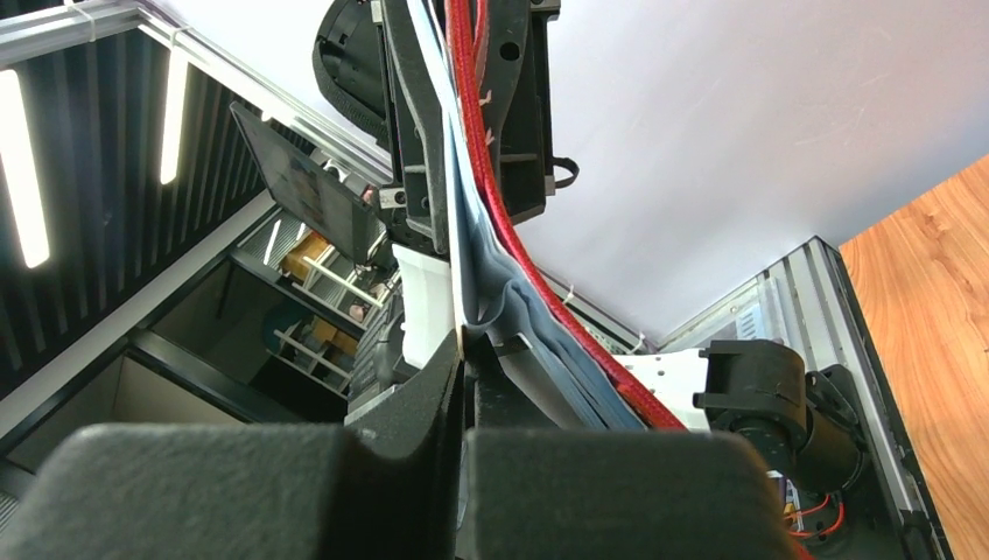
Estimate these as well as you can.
> From where this photo was taken, how far away is the grey-blue sleeves @ <525, 321> (m)?
0.127m
> Side offset from my fingertips to the grey-blue sleeves @ <525, 321> (m)?
right: 0.015m
